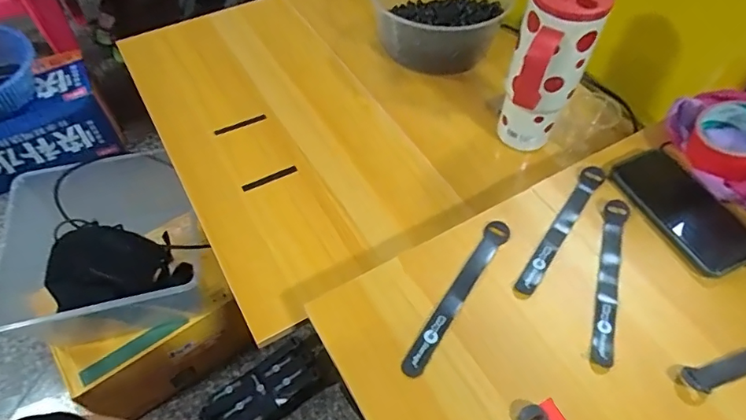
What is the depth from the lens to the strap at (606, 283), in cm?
51.5
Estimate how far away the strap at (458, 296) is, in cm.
50.2
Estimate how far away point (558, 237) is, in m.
0.548
